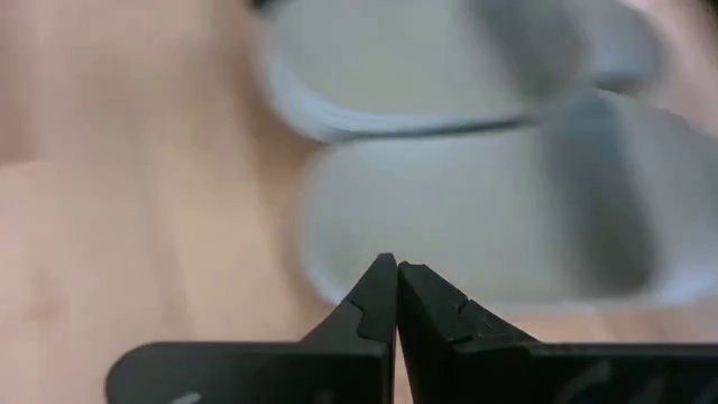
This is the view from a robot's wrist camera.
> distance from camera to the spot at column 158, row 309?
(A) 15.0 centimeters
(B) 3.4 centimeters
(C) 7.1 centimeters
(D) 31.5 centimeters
(A)
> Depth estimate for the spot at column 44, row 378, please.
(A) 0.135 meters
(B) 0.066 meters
(A)
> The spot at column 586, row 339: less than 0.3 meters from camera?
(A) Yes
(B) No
(A)
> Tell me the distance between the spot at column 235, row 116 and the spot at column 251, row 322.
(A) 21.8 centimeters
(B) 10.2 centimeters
(B)
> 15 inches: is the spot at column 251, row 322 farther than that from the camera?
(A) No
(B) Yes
(A)
